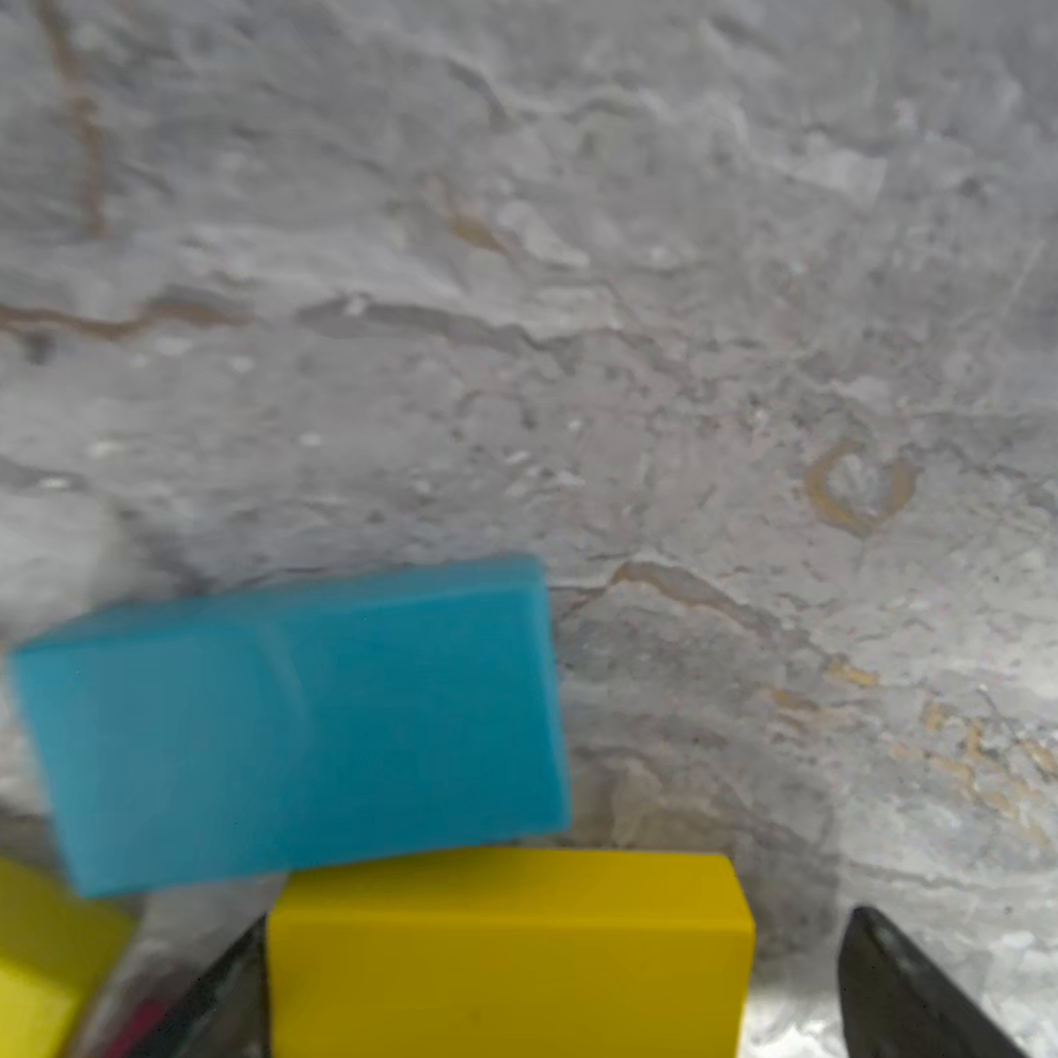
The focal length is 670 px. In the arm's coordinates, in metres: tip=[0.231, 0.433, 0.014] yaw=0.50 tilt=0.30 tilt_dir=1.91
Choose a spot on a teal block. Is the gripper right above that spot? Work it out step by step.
Teal block: pixel (292, 720)
Where the gripper would land: (580, 928)
Gap right in the picture ≈ -0.034 m
Gap up in the picture ≈ 0.037 m
Picture right, in the arm's axes = (cos(yaw), sin(yaw)) = (cos(0.50), sin(0.50)) = (0.878, 0.479)
Picture up, in the arm's axes = (-sin(yaw), cos(yaw)) = (-0.479, 0.878)
Move = gap right × picture right + gap up × picture up = -0.034 × (0.878, 0.479) + 0.037 × (-0.479, 0.878) = (-0.048, 0.016) m
Target = tip + move = (0.231, 0.433) + (-0.048, 0.016) = (0.183, 0.449) m
Length of the move = √((-0.048)² + 0.016²) = 0.051 m
Lined up (within 0.02 m)? 0.051 ≥ 0.02, so no
